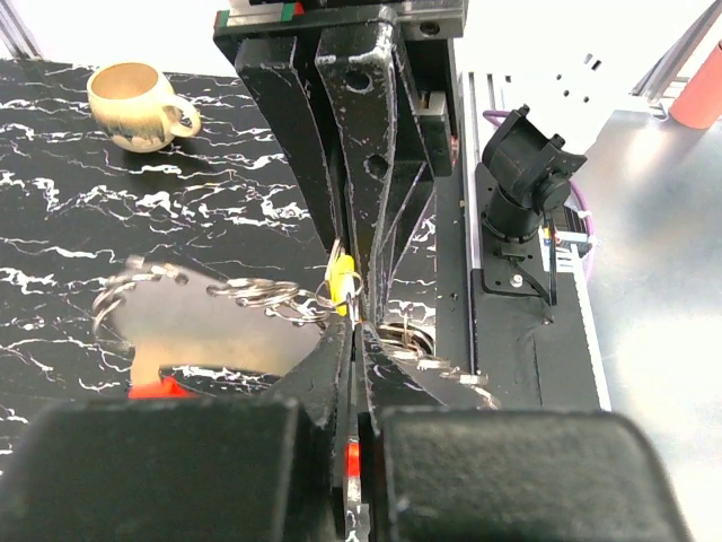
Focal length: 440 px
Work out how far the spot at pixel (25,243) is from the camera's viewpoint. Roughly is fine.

504 mm

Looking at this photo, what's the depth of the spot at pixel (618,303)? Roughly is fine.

491 mm

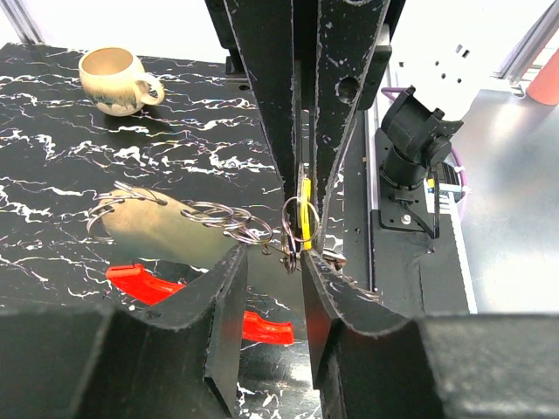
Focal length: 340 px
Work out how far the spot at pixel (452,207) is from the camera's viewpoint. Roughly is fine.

517 mm

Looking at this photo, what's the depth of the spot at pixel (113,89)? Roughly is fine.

527 mm

